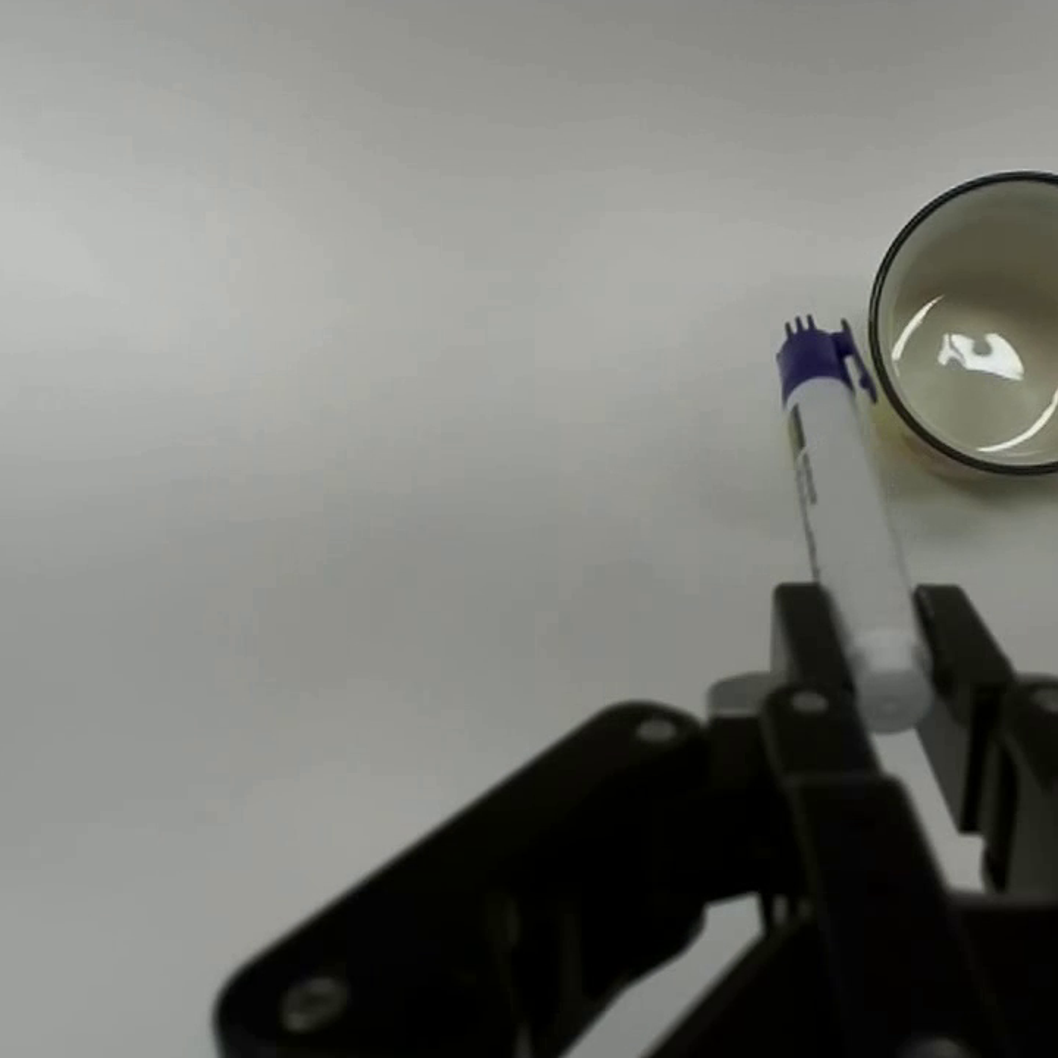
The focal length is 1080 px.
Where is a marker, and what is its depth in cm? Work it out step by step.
Location: (855, 556)
Edge pixels: (805, 533), (886, 517)
Size in the image = sqrt((886 - 805)^2 + (533 - 517)^2) = 83 px
True size: about 1.4 cm
Distance from the camera = focal length * true size / size in the image = 1080 * 1.4 / 83 = 18.2 cm
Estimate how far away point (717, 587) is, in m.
0.427
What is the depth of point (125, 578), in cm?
45.0
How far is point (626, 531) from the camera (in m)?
0.431
